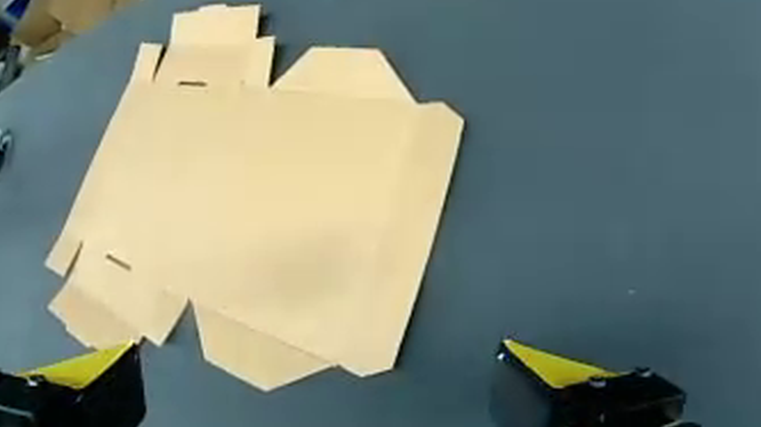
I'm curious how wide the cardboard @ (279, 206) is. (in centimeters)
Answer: I'd put it at 26.4cm.
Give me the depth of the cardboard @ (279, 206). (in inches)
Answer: Estimated at 14.5in.
